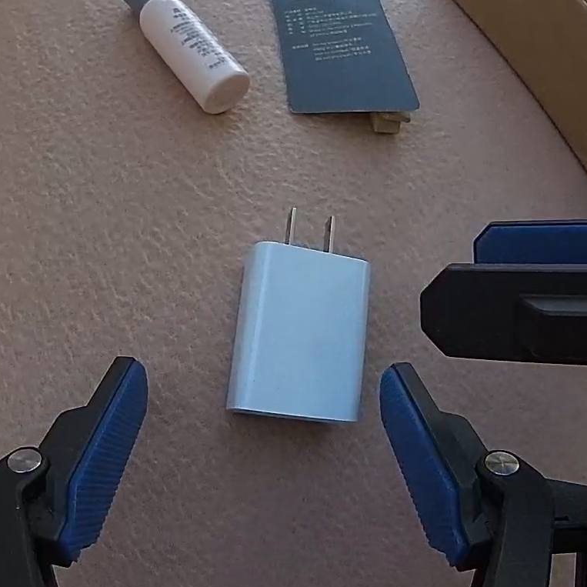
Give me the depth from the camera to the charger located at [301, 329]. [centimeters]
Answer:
12.3 cm
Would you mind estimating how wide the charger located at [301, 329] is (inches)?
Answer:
1.4 in
